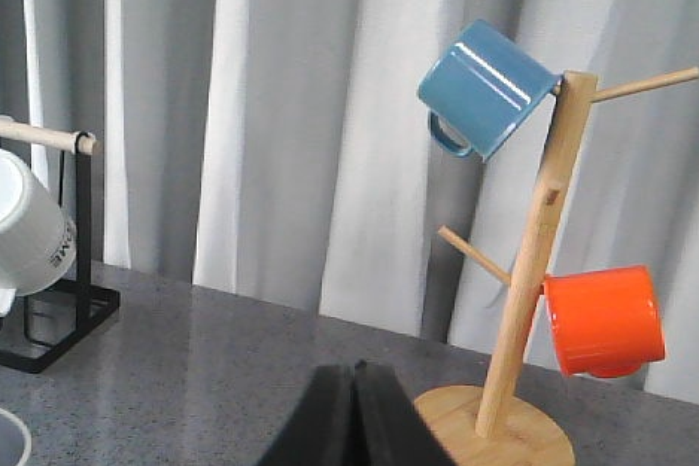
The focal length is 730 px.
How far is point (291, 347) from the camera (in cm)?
66.6
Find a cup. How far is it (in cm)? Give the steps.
Pixel: (482, 88)
Endpoints: (438, 140), (517, 48)
Apparent size = sqrt((517 - 438)^2 + (140 - 48)^2) = 121 px
Physical size: about 8.4 cm
Distance from the camera = focal length * physical size / apparent size = 730 * 8.4 / 121 = 50.7 cm
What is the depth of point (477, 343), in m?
0.711
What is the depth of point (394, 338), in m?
0.705
